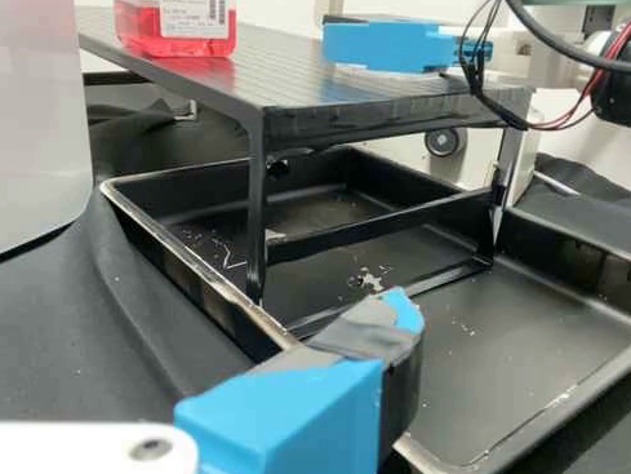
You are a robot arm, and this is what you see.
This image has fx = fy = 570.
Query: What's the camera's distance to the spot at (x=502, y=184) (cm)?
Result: 46.4 cm
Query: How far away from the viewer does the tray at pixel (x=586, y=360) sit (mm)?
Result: 374 mm
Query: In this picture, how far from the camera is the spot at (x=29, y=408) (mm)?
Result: 301 mm
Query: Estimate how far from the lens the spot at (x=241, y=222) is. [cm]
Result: 52.9 cm
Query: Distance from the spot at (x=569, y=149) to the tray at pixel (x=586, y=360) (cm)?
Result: 45.1 cm
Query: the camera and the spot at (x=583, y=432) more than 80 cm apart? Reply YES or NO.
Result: NO
